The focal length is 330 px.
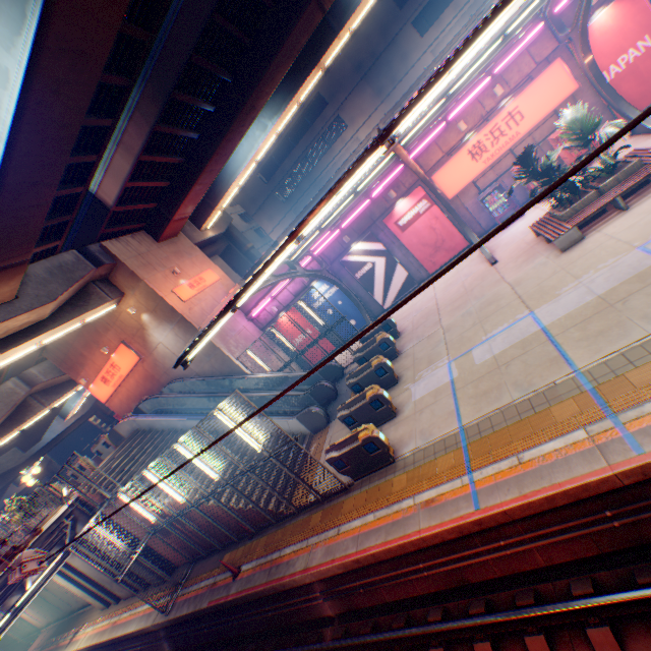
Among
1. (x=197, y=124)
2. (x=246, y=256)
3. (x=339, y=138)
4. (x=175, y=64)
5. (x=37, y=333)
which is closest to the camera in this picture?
(x=175, y=64)

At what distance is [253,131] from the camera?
22547 mm

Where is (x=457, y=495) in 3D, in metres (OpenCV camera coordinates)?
(3.00, 3.87, 7.40)

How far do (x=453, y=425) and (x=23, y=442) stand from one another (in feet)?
163

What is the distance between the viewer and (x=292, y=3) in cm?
1480

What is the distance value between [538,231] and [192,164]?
59.7ft

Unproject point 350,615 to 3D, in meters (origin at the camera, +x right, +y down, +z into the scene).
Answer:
(0.68, 7.90, 8.85)

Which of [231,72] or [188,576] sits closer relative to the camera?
[188,576]

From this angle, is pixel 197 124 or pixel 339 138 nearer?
pixel 197 124

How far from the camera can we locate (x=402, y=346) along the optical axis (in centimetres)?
1559

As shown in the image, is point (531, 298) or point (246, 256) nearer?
point (531, 298)

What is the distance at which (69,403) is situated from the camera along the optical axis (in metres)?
41.7

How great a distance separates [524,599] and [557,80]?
750 inches

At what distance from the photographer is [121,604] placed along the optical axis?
1838 centimetres

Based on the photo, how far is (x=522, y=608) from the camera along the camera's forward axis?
5.78 m

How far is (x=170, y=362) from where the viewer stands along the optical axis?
21.8 meters

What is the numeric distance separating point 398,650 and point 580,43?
20226 mm

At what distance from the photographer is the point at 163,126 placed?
15727 mm

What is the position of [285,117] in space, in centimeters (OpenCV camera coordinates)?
(-276, -1431, 2239)

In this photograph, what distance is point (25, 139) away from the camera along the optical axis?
29.8 feet

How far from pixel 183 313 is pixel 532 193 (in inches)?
738

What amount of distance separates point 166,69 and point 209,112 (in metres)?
3.65

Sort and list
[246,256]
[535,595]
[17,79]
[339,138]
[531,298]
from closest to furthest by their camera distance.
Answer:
[535,595]
[17,79]
[531,298]
[246,256]
[339,138]
